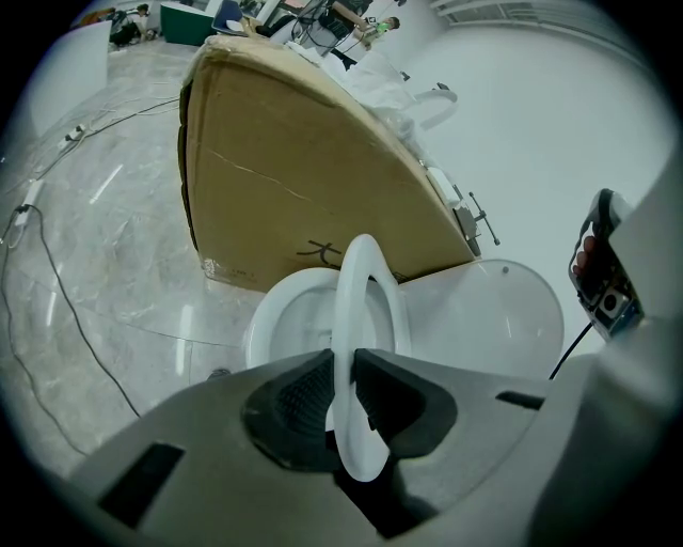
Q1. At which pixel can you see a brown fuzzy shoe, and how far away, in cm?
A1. The camera can't see the brown fuzzy shoe from here.

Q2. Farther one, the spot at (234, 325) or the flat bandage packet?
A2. I can't answer that: there isn't a flat bandage packet in the photo.

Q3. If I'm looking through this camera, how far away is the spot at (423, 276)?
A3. 45.0cm

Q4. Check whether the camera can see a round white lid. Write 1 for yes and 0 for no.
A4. 1

